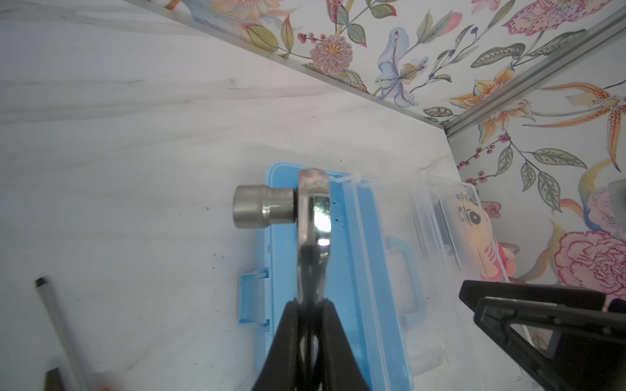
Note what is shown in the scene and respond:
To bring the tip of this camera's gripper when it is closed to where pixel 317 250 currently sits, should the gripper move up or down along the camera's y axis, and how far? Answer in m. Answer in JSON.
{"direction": "up", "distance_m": 0.031}

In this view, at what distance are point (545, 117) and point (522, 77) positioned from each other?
0.346 feet

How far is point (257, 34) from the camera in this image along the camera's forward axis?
0.412 m

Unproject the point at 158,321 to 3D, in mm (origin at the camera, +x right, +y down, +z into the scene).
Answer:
(-146, 118, 210)

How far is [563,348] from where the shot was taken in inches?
5.73

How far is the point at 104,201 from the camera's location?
22.3 cm

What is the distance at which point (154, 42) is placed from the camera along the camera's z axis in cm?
31.1

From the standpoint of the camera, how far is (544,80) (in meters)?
0.524

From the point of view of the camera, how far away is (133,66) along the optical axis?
28.6 cm

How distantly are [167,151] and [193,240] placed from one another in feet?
0.354

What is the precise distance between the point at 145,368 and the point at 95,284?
0.084 meters

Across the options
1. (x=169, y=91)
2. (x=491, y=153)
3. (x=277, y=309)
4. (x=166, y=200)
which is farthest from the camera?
(x=491, y=153)

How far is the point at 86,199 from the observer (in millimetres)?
217

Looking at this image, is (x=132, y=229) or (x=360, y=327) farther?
(x=360, y=327)

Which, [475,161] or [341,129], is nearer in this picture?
[341,129]

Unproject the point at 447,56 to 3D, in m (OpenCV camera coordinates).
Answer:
(0.304, -0.276, 0.484)

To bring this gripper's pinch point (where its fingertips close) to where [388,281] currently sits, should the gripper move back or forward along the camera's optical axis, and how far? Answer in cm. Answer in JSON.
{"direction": "forward", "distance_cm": 17.2}

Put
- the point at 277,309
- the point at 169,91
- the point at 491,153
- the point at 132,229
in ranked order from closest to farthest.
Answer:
the point at 277,309 → the point at 132,229 → the point at 169,91 → the point at 491,153

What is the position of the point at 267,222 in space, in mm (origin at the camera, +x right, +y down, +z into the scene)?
(-16, 11, 81)

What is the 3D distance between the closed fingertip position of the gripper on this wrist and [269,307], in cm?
11.2

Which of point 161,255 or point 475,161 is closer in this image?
point 161,255

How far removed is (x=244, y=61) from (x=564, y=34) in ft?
2.160

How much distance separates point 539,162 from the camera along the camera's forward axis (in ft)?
1.700

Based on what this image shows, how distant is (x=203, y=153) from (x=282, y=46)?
28.0 cm

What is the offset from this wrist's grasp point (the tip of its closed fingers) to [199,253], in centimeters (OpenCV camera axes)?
(-12.3, 1.5, 15.1)

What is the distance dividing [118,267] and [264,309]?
0.148m

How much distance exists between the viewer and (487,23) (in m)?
0.426
